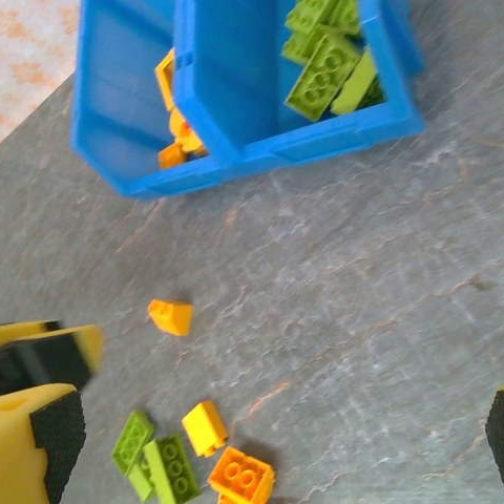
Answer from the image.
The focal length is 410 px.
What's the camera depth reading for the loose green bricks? 391 mm
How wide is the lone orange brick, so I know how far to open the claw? 43 mm
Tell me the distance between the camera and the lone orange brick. 406 mm
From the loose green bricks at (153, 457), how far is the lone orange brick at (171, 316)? 135 mm
